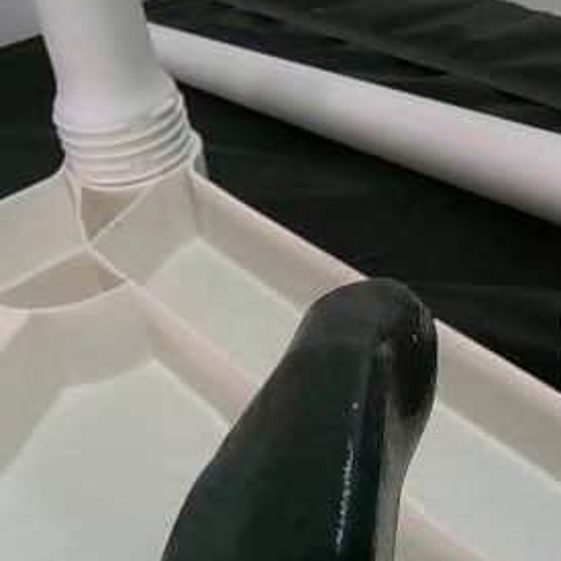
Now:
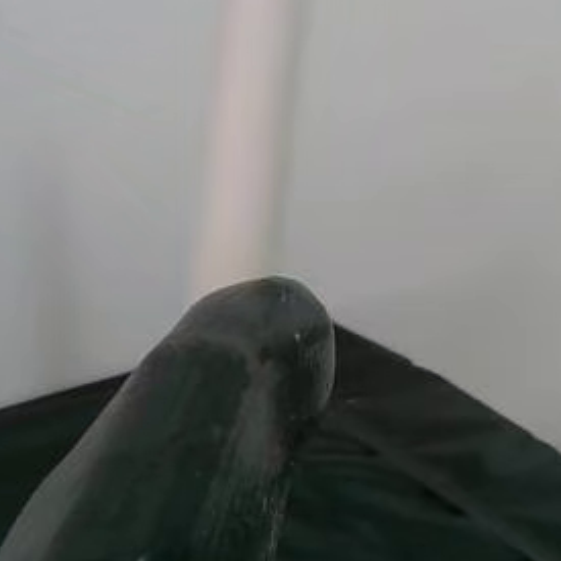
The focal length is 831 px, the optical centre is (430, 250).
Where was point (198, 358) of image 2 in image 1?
on the gripper
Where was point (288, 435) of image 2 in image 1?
on the gripper
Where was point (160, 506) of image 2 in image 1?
on the gripper
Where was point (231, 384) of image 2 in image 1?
on the gripper
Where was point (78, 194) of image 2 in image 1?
out of view
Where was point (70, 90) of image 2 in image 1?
out of view
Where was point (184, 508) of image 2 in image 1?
on the gripper
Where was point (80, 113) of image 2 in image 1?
out of view
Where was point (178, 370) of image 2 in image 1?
on the gripper
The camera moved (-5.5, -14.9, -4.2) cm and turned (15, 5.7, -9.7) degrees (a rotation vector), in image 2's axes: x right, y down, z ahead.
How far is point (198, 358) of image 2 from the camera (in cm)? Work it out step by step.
In image 1: it moves with the camera, so can't triangulate
Estimated depth ≈ 7.3 cm
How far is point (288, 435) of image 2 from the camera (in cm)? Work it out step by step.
In image 1: it moves with the camera, so can't triangulate
Estimated depth ≈ 7.8 cm
